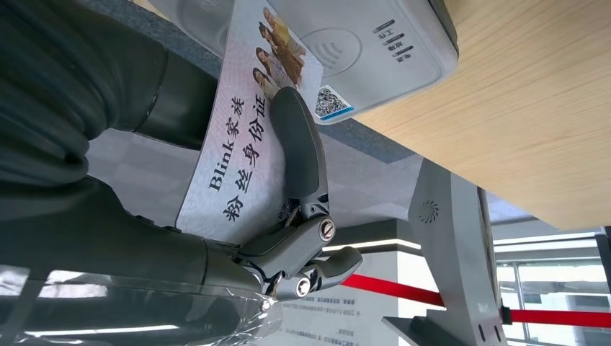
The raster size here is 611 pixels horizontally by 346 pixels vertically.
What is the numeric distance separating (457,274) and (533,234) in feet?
8.118

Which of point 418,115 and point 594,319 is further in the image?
point 594,319

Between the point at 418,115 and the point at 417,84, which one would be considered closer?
the point at 417,84

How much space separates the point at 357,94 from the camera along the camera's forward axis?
162mm

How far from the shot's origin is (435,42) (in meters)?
0.129

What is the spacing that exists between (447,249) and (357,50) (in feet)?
3.727

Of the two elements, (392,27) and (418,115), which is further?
(418,115)

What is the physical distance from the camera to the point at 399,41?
128 mm

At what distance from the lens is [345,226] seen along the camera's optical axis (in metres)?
3.898

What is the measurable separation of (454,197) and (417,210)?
152mm

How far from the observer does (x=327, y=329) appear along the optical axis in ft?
11.217

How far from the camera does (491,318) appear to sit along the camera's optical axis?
1.047 m

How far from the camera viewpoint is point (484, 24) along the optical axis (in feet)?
0.496

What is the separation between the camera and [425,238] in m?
1.193

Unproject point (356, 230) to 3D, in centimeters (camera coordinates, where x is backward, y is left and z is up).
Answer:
(-372.9, -61.9, -63.8)

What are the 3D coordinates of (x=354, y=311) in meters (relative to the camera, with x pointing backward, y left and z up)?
(-3.218, -0.521, -1.393)

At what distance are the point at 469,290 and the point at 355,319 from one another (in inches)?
94.02
